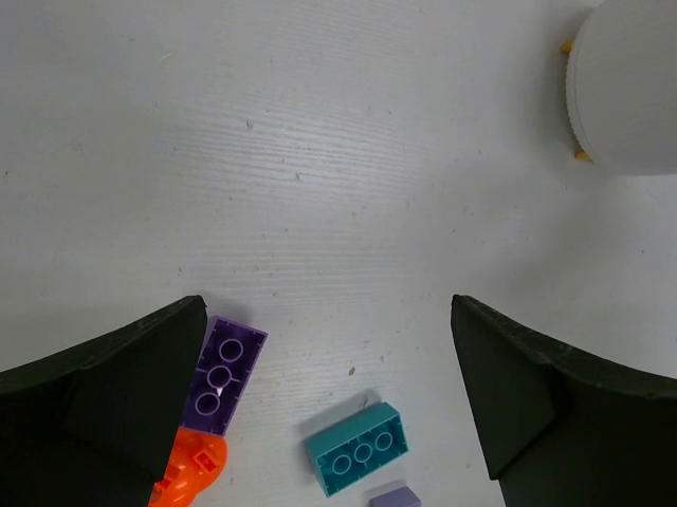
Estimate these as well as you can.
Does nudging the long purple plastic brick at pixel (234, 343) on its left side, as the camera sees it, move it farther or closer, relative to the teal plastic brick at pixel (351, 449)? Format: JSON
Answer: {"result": "closer"}
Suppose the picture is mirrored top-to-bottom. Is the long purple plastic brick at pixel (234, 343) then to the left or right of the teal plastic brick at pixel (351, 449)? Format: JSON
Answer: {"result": "left"}
